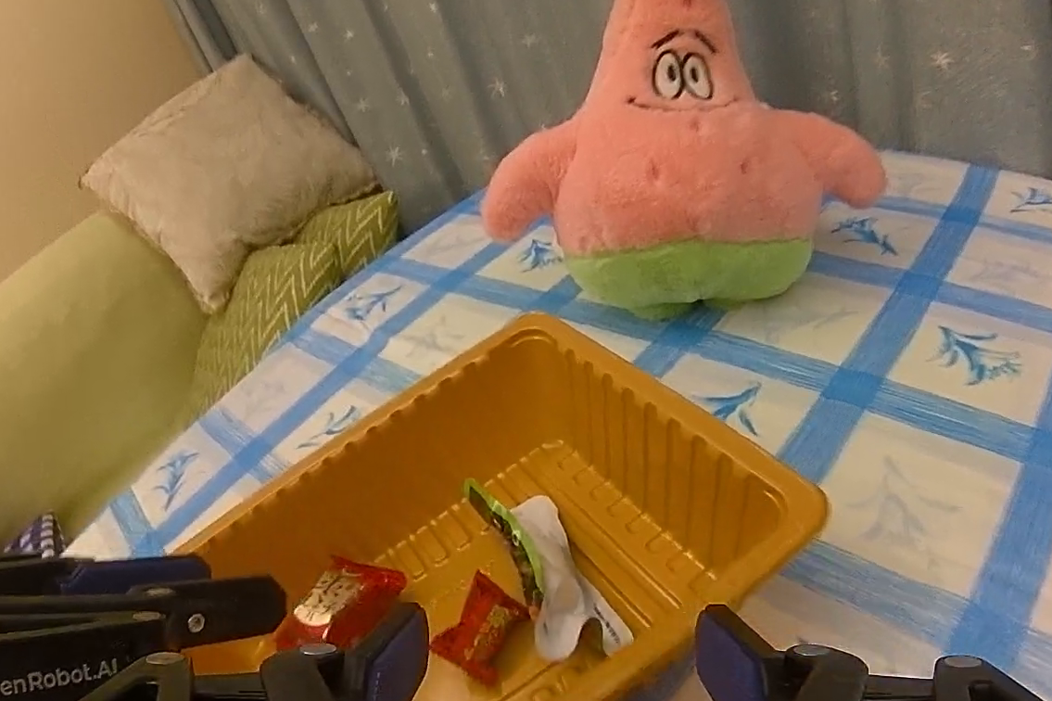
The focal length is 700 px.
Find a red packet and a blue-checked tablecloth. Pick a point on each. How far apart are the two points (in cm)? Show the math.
Red packet: pixel (482, 625), depth ≈ 29.9 cm
Blue-checked tablecloth: pixel (1027, 414), depth ≈ 30.3 cm
Difference across the image ≈ 29.3 cm
Depth difference = 30.3 - 29.9 = 0.4 cm
Distance = √(difference across the image² + depth difference²) = √(29.3² + 0.4²) = 29.3 cm
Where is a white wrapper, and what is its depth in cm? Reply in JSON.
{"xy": [564, 591], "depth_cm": 29.3}
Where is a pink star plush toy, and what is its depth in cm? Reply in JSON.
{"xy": [684, 173], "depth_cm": 34.8}
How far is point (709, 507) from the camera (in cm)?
29.1
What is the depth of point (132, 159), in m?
1.020
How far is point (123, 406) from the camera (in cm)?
112.4
